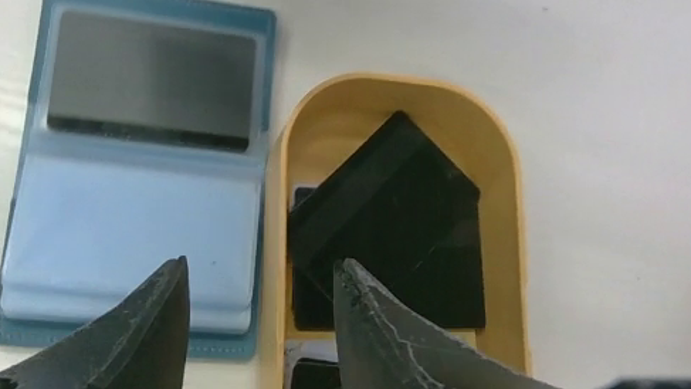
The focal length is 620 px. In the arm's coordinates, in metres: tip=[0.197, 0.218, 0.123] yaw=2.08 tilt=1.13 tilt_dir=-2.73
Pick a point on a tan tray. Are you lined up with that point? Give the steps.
Tan tray: pixel (346, 107)
Spot straight below the gripper: (210, 299)
Error right in the picture ≈ 0.055 m
Error up in the picture ≈ 0.082 m
Picture right, in the arm's axes = (cos(yaw), sin(yaw)) = (cos(2.08), sin(2.08)) = (-0.487, 0.873)
Picture up, in the arm's axes = (-sin(yaw), cos(yaw)) = (-0.873, -0.487)
Move = error right × picture right + error up × picture up = 0.055 × (-0.487, 0.873) + 0.082 × (-0.873, -0.487) = (-0.098, 0.008) m
Target = tip + move = (0.197, 0.218) + (-0.098, 0.008) = (0.099, 0.226) m
Distance to move = √((-0.098)² + 0.008²) = 0.098 m
Lined up (within 0.02 m)? 0.098 ≥ 0.02, so no
